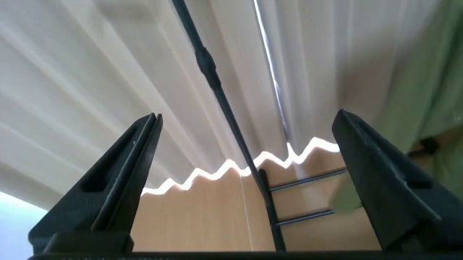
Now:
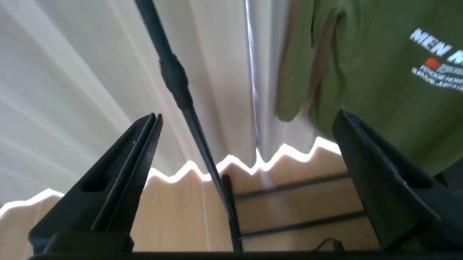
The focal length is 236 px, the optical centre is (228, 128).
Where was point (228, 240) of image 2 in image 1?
[267, 227]
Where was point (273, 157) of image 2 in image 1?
[305, 149]
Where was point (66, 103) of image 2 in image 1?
[130, 108]
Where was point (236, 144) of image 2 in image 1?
[269, 142]
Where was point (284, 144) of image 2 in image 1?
[314, 137]
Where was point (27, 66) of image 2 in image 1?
[106, 80]
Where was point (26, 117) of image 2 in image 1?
[103, 121]
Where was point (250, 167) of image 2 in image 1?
[283, 160]
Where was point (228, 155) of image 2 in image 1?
[263, 152]
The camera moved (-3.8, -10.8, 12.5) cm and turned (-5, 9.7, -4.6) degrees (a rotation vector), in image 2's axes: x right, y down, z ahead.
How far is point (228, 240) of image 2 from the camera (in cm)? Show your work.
In image 1: (267, 227)
Lens distortion: small
Without the rotation = (267, 227) rotated by (5, -9.7, 4.6) degrees = (219, 204)
Shift in y = 204 - 240 = -36 px
Pixels from centre = 204 - 128 = 76 px
Depth = (focal length × move down - pixels from centre × move ahead) / shift = (236 × (-10.8) - 76 × 12.5) / (-36) = (-2548.8 - 950) / (-36) = -3498.8 / (-36) = 97.2 cm
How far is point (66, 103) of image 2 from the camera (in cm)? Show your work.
In image 1: (130, 108)
Lens distortion: small
Without the rotation = (130, 108) rotated by (5, -9.7, 4.6) degrees = (80, 74)
Shift in y = 74 - 103 = -29 px
Pixels from centre = 74 - 128 = -54 px
Depth = (focal length × move down - pixels from centre × move ahead) / shift = (236 × (-10.8) - (-54) × 12.5) / (-29) = (-2548.8 - (-675)) / (-29) = -1873.8 / (-29) = 64.6 cm
